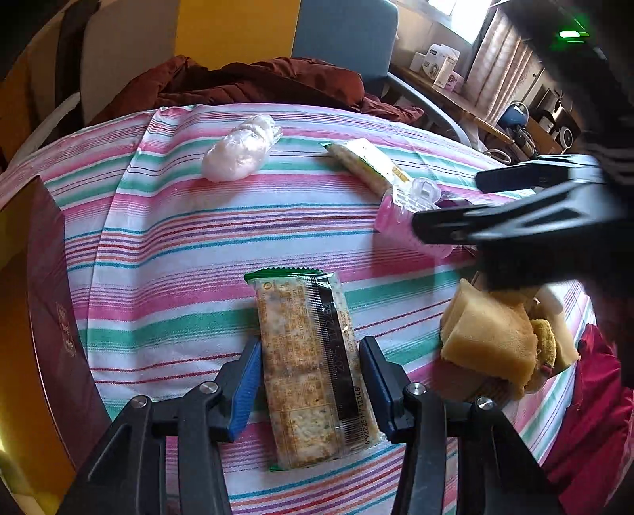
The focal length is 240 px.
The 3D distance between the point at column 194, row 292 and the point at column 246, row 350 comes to 5.3 cm.
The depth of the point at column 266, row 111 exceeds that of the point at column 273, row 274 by 12.9 cm.
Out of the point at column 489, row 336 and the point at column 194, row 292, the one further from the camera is the point at column 194, row 292.
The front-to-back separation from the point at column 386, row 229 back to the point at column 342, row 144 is 4.4 cm.
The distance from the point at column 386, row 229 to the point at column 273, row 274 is 9.5 cm.
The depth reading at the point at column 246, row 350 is 10.3 cm.
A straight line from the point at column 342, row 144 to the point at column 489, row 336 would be 21.1 cm long.
